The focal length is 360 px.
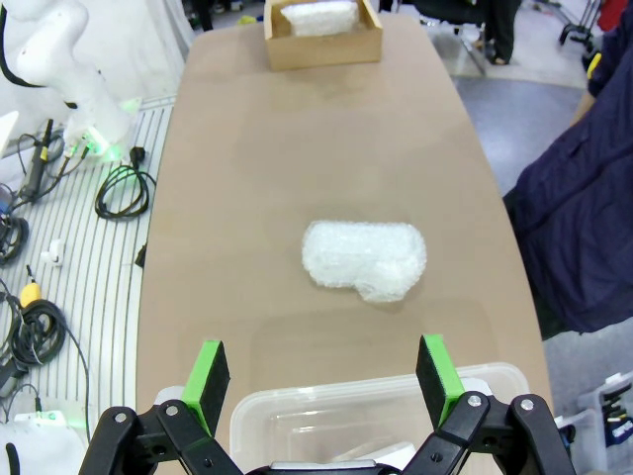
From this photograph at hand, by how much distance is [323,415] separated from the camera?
43.3 cm

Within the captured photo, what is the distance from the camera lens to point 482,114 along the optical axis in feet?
6.033

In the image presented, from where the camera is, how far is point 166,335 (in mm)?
484

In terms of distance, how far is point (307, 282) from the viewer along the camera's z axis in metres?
0.510

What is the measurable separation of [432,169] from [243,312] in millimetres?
384

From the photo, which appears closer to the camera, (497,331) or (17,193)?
(497,331)

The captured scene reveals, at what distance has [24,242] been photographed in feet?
2.367

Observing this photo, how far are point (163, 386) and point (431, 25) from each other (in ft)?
9.256

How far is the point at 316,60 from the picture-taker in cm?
70.1

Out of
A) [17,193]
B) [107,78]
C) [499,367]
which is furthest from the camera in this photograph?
[107,78]

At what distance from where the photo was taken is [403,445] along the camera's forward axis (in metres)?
0.346

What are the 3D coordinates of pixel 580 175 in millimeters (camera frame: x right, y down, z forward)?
(439, -116, 481)

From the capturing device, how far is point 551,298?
602mm

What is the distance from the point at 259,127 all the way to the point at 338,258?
1.123 feet

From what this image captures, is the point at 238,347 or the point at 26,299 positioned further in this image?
the point at 26,299

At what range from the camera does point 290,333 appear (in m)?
0.479

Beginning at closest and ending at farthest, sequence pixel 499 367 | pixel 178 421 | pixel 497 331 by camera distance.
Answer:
pixel 178 421
pixel 499 367
pixel 497 331

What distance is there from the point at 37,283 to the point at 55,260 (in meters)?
0.082

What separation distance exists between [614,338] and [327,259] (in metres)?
1.650

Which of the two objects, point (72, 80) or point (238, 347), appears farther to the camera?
point (72, 80)

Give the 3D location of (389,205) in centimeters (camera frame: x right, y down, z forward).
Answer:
(11.4, -6.2, 55.8)

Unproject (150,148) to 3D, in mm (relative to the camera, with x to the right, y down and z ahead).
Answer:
(-419, -242, 822)

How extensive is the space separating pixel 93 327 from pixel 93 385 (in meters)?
0.122
